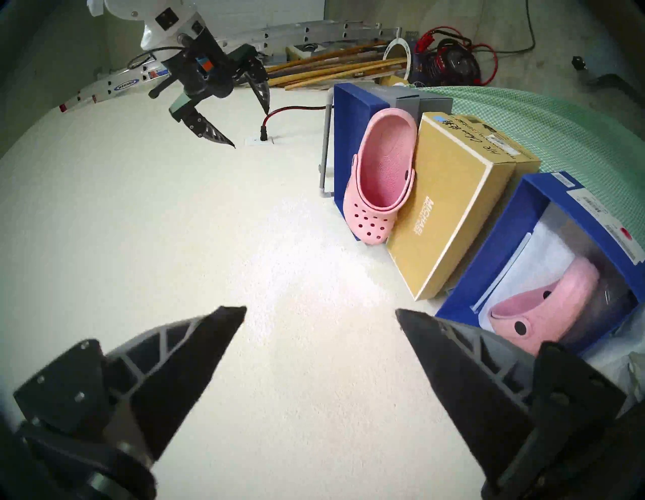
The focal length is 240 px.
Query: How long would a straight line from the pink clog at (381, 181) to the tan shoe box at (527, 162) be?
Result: It's about 8.5 inches.
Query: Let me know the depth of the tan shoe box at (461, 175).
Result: It's roughly 11.2 inches from the lens.
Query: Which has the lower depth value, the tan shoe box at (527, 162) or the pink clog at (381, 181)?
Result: That would be the tan shoe box.
